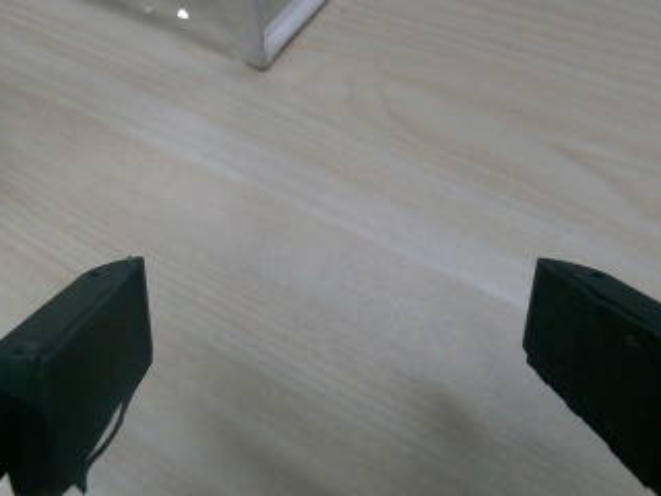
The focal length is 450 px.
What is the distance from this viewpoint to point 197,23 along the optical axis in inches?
7.92

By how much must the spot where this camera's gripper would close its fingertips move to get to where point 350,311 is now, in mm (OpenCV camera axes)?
(5, 12, 18)

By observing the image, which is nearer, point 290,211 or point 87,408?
point 87,408

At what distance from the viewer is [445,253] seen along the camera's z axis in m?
0.143

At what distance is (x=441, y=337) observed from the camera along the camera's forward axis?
0.421 ft

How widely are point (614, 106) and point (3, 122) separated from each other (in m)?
0.238

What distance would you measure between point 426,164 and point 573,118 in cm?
6.4

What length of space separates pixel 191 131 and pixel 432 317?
4.29 inches

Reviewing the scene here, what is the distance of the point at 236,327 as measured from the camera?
12.6 cm

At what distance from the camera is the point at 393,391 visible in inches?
4.71

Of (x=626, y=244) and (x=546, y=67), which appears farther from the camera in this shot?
(x=546, y=67)

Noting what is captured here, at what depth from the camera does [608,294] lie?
7.8 centimetres

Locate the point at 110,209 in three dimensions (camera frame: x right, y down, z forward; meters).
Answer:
(-0.074, -0.013, 0.145)

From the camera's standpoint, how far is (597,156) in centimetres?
16.8

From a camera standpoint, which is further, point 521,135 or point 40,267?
point 521,135

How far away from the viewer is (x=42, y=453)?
0.058 meters

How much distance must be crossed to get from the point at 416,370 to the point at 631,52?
176 millimetres

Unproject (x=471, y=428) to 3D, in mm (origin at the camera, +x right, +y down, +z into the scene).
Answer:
(36, 46, 116)

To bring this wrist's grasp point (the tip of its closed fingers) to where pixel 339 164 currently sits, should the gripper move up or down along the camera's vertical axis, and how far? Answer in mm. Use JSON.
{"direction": "up", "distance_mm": 36}

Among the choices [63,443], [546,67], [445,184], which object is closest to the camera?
[63,443]

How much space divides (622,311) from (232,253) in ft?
0.331

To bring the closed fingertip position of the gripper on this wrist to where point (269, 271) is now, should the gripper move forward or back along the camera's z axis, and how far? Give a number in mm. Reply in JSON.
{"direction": "forward", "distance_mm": 23}

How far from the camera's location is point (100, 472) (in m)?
0.105

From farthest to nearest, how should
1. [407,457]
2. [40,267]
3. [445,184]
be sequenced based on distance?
[445,184], [40,267], [407,457]

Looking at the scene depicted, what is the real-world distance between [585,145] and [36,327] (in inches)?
7.11

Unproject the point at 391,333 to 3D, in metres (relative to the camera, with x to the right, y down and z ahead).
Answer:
(0.017, 0.024, 0.128)

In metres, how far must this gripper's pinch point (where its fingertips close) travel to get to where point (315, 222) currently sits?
0.038
